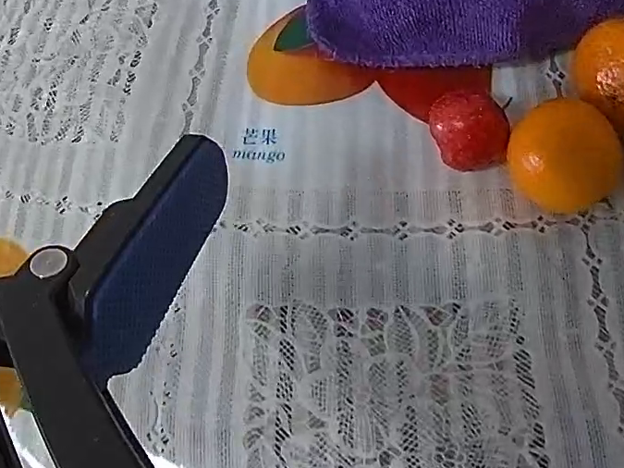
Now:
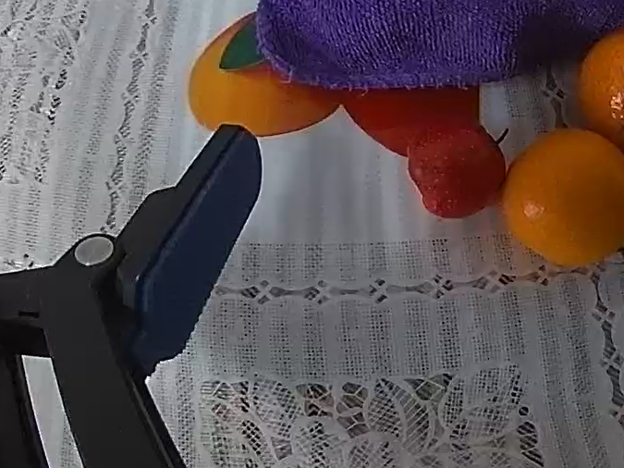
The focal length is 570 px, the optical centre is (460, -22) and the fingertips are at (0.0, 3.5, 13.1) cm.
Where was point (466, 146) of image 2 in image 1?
[476, 112]
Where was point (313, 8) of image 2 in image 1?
out of view
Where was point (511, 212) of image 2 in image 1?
[513, 168]
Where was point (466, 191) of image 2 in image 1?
[476, 151]
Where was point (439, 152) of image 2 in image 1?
[454, 117]
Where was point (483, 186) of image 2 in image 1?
[490, 146]
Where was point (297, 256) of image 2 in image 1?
[334, 201]
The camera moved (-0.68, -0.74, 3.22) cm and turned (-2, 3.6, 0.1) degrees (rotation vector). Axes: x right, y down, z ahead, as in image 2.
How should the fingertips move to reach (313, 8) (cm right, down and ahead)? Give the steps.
Same point in image 1: out of view, so can't triangulate
Depth: about 14.3 cm
Right of the camera = (x - centre x) * depth / focal length = (313 - 460) * 14.3 / 570 = -3.7 cm
Down from the camera = (y - centre y) * depth / focal length = (8 - (-22)) * 14.3 / 570 = 0.8 cm
From the fingertips = (right, down, depth) - fingertips = (-3.7, 0.8, 14.3) - (0.0, 3.5, 13.1) = (-3.7, -2.7, 1.2) cm
Between the fingers? no
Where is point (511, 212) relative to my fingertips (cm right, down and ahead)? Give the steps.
Same point in image 1: (513, 168)
Lens distortion: too large to triangulate
Depth: about 12.2 cm
Right of the camera: about 1.1 cm
Down from the camera: about 5.3 cm
From the fingertips = (right, down, depth) - fingertips = (1.1, 5.3, 12.2) - (0.0, 3.5, 13.1) = (1.1, 1.8, -0.9) cm
Between the fingers? maybe
